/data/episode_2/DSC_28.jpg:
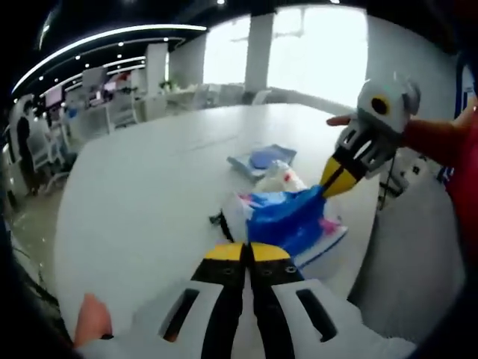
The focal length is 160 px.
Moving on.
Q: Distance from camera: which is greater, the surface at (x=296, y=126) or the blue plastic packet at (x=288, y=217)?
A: the surface at (x=296, y=126)
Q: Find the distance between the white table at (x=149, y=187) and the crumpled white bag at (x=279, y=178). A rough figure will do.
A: 31 centimeters
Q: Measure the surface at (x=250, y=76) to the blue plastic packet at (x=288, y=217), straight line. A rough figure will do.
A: 345 centimeters
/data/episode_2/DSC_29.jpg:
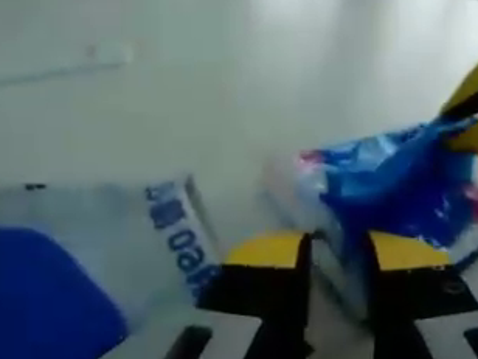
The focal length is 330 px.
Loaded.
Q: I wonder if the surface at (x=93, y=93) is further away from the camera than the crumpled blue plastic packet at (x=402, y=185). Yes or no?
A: yes
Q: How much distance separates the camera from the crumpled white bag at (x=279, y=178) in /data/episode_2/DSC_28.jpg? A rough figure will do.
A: 34 centimeters
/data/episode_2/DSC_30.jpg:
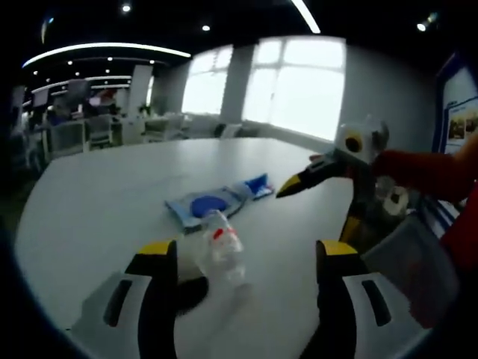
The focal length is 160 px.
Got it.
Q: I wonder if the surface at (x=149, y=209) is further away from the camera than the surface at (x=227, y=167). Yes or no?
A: no
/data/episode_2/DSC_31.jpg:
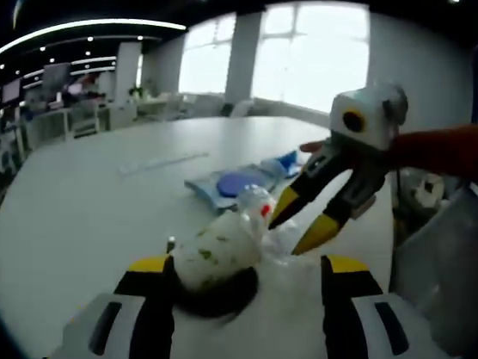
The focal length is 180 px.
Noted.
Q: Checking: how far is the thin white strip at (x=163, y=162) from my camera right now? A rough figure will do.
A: 48 centimeters
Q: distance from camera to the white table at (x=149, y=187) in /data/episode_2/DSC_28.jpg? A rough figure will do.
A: 34 centimeters
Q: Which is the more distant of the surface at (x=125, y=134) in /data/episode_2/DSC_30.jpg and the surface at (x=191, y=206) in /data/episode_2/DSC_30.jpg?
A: the surface at (x=125, y=134) in /data/episode_2/DSC_30.jpg
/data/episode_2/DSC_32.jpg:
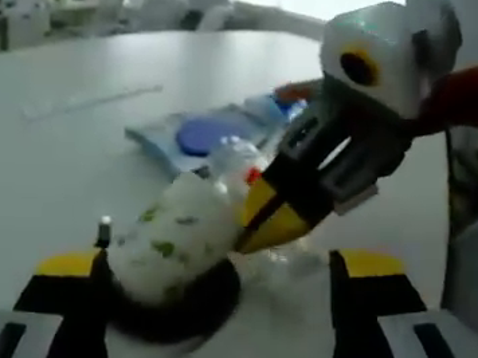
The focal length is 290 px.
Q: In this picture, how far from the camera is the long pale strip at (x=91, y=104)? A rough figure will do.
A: 43 centimeters
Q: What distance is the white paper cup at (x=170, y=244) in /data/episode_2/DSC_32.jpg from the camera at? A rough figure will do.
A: 17 centimeters
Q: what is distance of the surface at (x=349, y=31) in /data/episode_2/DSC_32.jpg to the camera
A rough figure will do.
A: 13 centimeters
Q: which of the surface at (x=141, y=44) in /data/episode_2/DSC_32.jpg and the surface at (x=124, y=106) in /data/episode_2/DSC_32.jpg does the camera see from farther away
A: the surface at (x=141, y=44) in /data/episode_2/DSC_32.jpg
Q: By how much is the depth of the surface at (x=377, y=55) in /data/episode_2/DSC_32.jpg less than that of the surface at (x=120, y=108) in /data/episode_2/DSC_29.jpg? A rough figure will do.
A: 10 centimeters
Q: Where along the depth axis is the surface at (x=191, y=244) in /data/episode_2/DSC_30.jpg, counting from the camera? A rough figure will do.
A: 28 centimeters
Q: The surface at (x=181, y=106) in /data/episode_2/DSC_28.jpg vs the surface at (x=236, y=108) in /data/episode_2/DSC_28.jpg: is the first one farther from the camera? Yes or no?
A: yes
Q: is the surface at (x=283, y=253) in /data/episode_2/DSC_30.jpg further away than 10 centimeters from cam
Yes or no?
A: yes
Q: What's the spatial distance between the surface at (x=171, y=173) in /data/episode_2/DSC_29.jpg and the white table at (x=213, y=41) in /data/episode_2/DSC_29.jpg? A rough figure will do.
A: 20 centimeters
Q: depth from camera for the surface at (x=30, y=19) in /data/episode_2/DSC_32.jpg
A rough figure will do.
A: 194 centimeters
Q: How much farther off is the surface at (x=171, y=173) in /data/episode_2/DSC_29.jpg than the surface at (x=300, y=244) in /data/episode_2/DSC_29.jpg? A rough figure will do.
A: 8 centimeters
